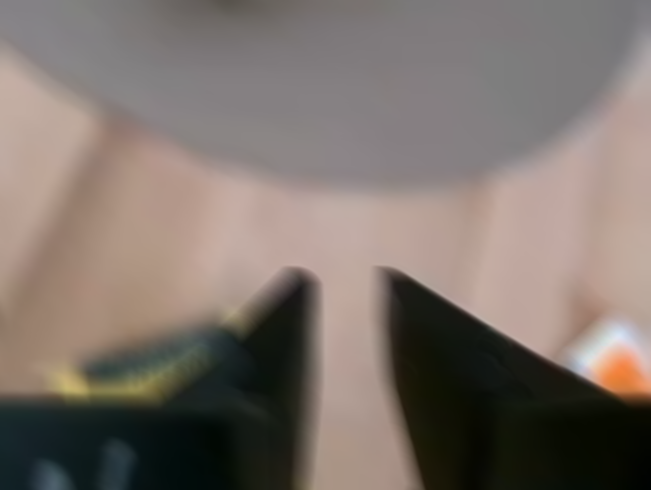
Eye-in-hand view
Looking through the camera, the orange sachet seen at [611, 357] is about 20.4 cm away.
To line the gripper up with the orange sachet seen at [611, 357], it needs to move 11.2 cm to the right.
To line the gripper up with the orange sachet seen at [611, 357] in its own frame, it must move 7.0 cm down.
